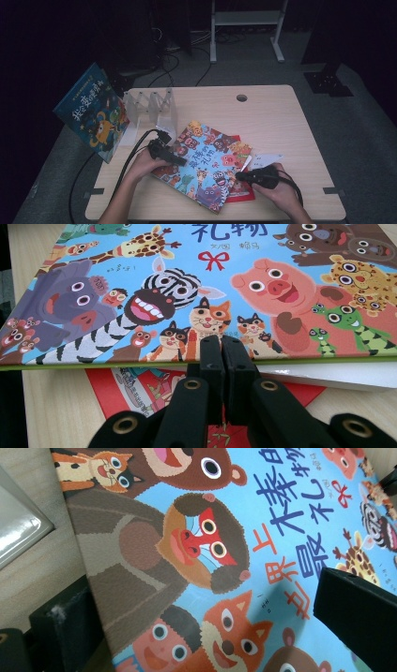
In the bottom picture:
In this photo, of the point at (366, 498) and the point at (19, 627), the one closer to the camera is the point at (19, 627).
For the point at (378, 511) versus the point at (10, 596), closer to the camera is the point at (10, 596).
From where the picture was taken, the point at (28, 544) is about three inches away.
The camera sees the point at (16, 461) at a depth of four inches.
The image puts the point at (29, 549) at a depth of three inches.
